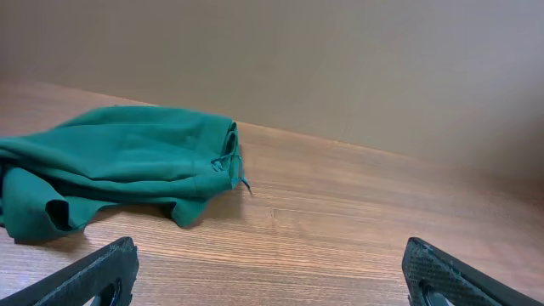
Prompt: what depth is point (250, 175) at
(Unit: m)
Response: Estimated at 0.449 m.

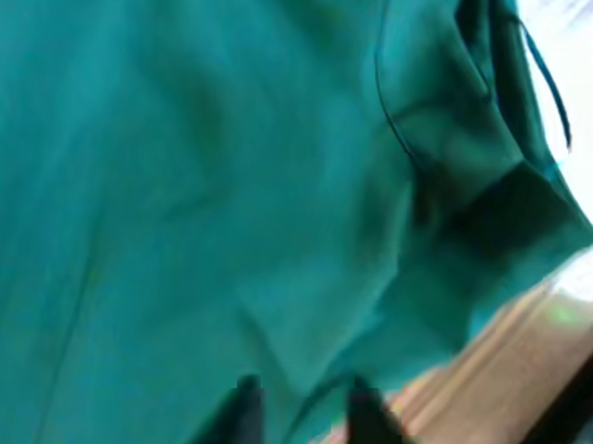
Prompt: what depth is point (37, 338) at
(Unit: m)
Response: Estimated at 0.176 m.

